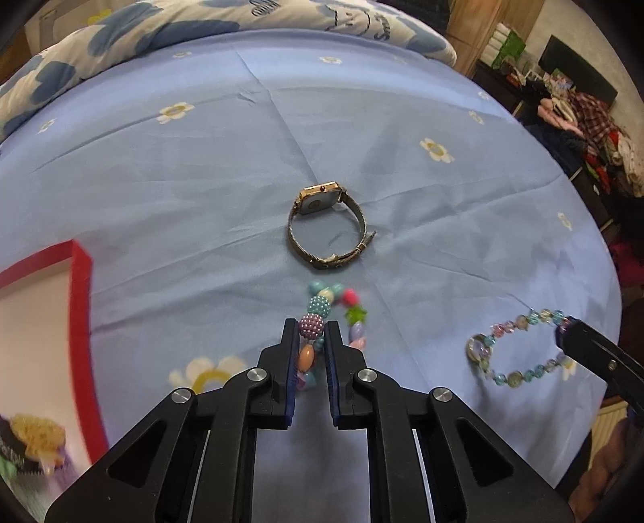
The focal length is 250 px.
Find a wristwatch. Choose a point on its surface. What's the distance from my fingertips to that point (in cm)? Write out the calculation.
Where the fingertips would meet: pixel (310, 329), depth: about 13.1 cm
Wristwatch: pixel (314, 198), depth: about 17.1 cm
Ahead = object depth - fingertip depth = 17.1 - 13.1 = 4.0 cm
Right of the fingertips: about 0.3 cm
Down from the fingertips: about -8.1 cm
Total distance = sqrt(ahead^2 + right^2 + down^2) = sqrt(4.0^2 + 0.3^2 + (-8.1)^2) = 9.0 cm
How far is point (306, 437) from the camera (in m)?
0.109
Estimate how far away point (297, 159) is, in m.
0.206
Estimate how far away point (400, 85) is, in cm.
36.8
